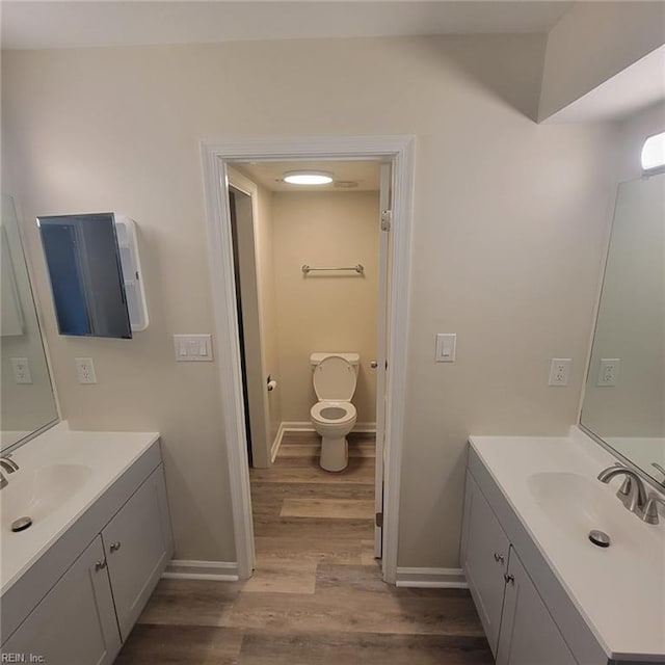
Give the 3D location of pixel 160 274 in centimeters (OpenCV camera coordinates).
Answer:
(-74, -25, 152)

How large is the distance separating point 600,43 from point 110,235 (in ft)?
5.72

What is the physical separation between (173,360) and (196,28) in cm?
128

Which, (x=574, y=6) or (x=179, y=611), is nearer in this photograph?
(x=574, y=6)

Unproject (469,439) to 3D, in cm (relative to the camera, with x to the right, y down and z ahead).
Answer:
(64, 50, 165)

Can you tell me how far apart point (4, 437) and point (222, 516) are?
3.30 feet

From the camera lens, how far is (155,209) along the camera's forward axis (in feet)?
4.79

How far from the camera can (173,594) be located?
1.82m

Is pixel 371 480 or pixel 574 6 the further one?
pixel 371 480

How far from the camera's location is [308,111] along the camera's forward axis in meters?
1.36

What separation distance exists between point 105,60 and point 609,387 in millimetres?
2370

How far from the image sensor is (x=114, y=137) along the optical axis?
55.1 inches

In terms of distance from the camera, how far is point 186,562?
6.23 ft

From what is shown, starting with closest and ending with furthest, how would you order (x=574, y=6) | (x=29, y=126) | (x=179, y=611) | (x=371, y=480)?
(x=574, y=6)
(x=29, y=126)
(x=179, y=611)
(x=371, y=480)

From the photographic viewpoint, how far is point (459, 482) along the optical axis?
172 cm

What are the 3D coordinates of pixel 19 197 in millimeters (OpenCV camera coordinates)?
(-1294, -556, 1464)

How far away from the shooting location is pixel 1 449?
1.44 metres

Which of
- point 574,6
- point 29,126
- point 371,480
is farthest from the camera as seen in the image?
point 371,480

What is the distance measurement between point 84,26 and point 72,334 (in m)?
1.13

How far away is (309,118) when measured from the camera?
4.48ft

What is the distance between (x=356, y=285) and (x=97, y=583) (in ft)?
8.20

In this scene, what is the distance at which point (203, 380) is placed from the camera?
1638mm
